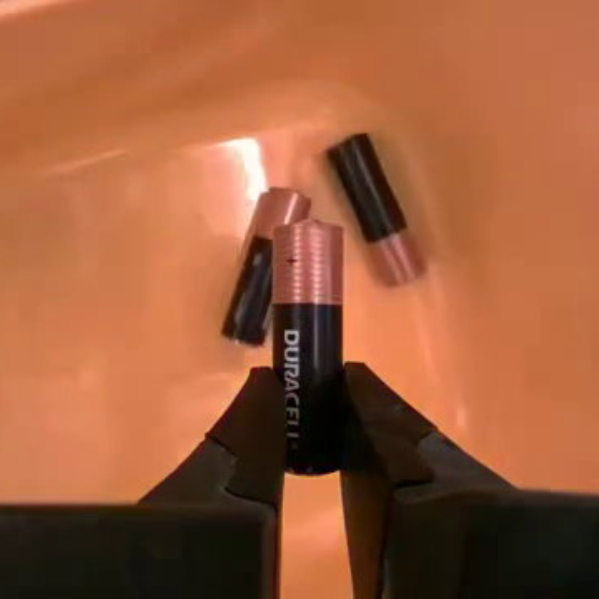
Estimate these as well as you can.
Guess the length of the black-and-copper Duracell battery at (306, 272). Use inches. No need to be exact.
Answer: Physically, the black-and-copper Duracell battery at (306, 272) is about 2 inches in length.
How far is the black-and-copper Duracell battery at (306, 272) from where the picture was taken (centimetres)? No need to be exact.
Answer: Seen from the camera, the black-and-copper Duracell battery at (306, 272) lies at a depth of 10 centimetres.
